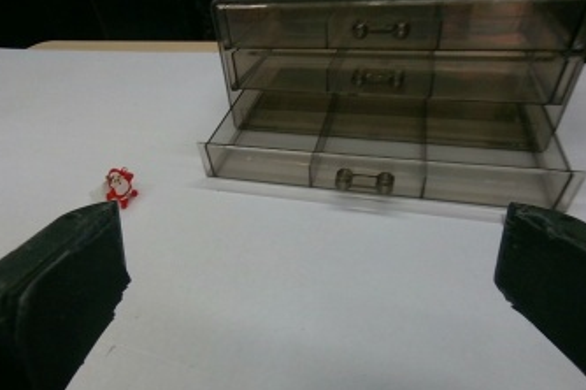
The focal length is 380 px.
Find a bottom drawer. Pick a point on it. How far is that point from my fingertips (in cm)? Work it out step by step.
Where the fingertips would meet: pixel (304, 218), depth ≈ 11.2 cm
Bottom drawer: pixel (392, 148), depth ≈ 28.6 cm
Ahead = object depth − fingertip depth = 28.6 − 11.2 = 17.4 cm
Right of the fingertips ≈ 8.0 cm
Down from the fingertips ≈ -4.0 cm
Total distance = √(ahead² + right² + down²) = √(17.4² + 8.0² + (-4.0)²) = 19.6 cm
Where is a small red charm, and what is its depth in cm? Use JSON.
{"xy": [118, 178], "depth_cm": 25.9}
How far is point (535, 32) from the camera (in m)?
0.21
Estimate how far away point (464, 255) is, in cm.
20.4
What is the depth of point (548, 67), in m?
0.22
